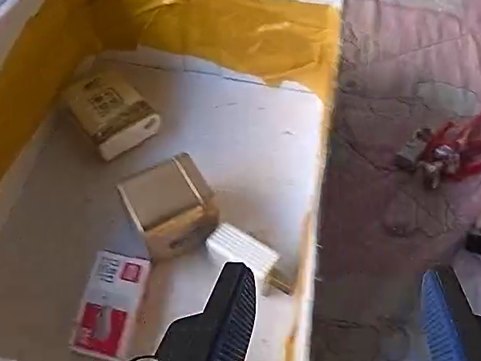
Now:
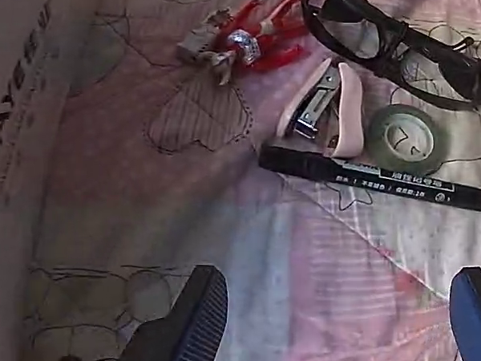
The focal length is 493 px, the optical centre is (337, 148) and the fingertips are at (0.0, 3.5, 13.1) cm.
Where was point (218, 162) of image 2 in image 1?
[439, 245]
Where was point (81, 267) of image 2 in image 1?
[340, 319]
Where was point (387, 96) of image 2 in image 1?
out of view
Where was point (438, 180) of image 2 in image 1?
out of view
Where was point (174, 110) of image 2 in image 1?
[399, 204]
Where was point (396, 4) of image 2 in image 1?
out of view
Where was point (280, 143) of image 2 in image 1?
[479, 233]
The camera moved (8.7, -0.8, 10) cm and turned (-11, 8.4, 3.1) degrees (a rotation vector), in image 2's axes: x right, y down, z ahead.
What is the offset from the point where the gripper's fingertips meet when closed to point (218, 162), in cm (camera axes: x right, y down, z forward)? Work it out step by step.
Same point in image 1: (439, 245)
Lens distortion: small
Without the rotation = (439, 245) rotated by (11, -8.4, -3.1) degrees = (366, 145)
Shift in x = 366 - 218 = 148 px
Pixels from centre = 366 - 337 = 29 px
Depth = (focal length * move right - pixels from centre * move ahead) / shift = (493 * 8.7 - 29 * 10) / 148 = (4289.1 - 290) / 148 = 3999.1 / 148 = 27.0 cm
Right of the camera: about -6.7 cm
Down from the camera: about 0.8 cm
Offset = (right, down, depth) - fingertips = (-6.7, 0.8, 27.0) - (0.0, 3.5, 13.1) = (-6.7, -2.7, 13.9) cm
Would the fingertips close on that exact spot? no
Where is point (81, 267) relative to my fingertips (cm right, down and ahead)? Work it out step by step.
Same point in image 1: (340, 319)
Lens distortion: too large to triangulate
Depth by eye: about 21.4 cm
Right of the camera: about -12.6 cm
Down from the camera: about 5.8 cm
Offset = (right, down, depth) - fingertips = (-12.6, 5.8, 21.4) - (0.0, 3.5, 13.1) = (-12.6, 2.3, 8.3) cm
Would the fingertips close on that exact spot? no
